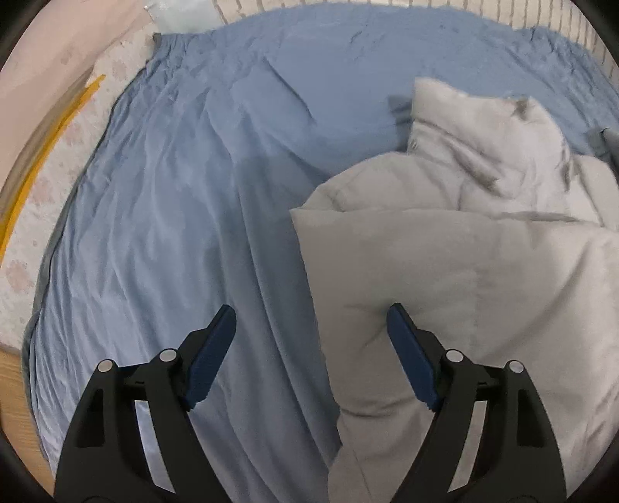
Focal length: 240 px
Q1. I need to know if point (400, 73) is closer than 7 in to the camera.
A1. no

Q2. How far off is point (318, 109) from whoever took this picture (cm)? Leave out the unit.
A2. 29.0

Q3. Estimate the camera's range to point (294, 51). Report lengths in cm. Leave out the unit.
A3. 37.7

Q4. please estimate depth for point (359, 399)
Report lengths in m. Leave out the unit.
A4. 0.117

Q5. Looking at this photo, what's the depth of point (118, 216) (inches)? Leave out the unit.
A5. 11.0

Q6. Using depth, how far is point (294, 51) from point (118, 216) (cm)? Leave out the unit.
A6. 46.5

